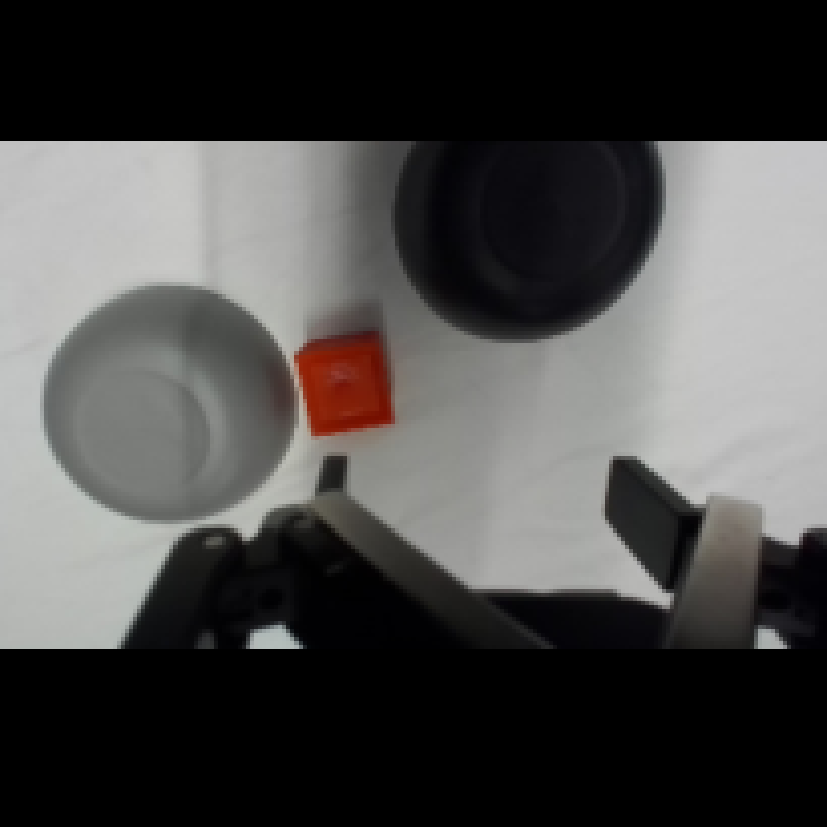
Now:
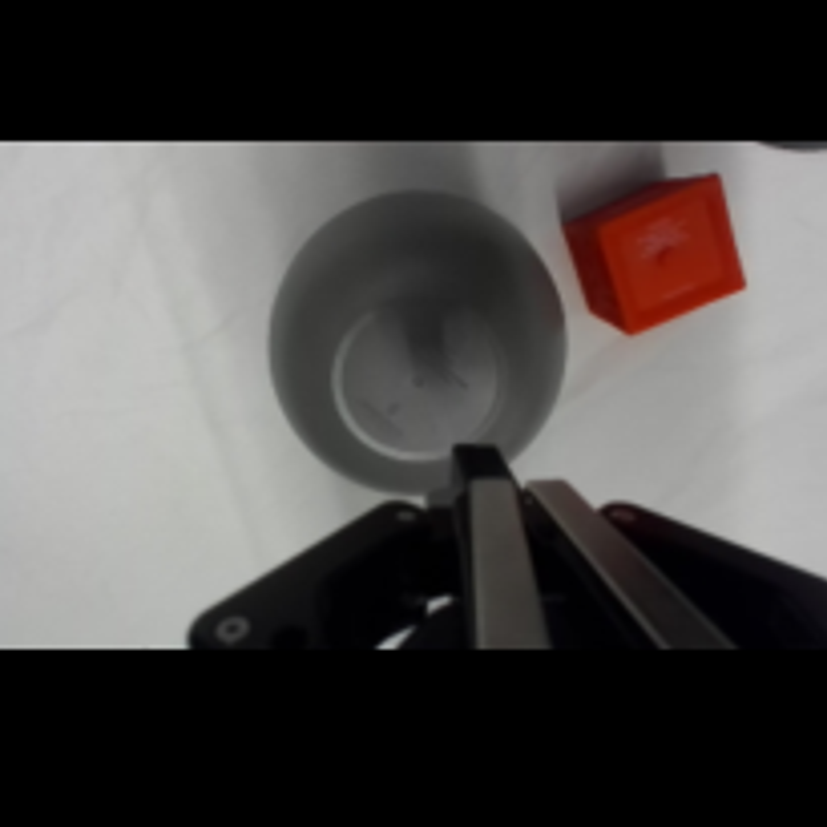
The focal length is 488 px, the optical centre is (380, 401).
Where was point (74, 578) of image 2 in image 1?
out of view
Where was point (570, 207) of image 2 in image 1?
[312, 336]
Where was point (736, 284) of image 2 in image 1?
[387, 418]
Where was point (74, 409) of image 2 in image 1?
out of view
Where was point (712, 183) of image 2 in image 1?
[375, 345]
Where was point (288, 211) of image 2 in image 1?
[99, 278]
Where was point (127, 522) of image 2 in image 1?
out of view
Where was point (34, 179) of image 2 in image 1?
out of view
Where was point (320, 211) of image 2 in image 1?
[125, 285]
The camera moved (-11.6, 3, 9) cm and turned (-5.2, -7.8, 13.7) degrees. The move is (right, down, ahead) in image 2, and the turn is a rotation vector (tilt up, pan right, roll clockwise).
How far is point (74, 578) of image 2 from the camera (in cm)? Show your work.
Same point in image 1: out of view, so can't triangulate
Estimated depth: about 34.5 cm
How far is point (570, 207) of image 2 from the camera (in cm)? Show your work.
Same point in image 1: (312, 336)
Lens distortion: small
With the camera's turn undone = (312, 336) rotated by (5.2, 7.8, -13.7) degrees = (359, 302)
Shift in x = 359 - 570 = -211 px
Pixels from centre = 359 - 380 = -21 px
Depth = (focal length * move right - pixels from centre * move ahead) / shift = (488 * (-11.6) - (-21) * 9) / (-211) = (-5660.8 - (-189)) / (-211) = -5471.8 / (-211) = 25.9 cm
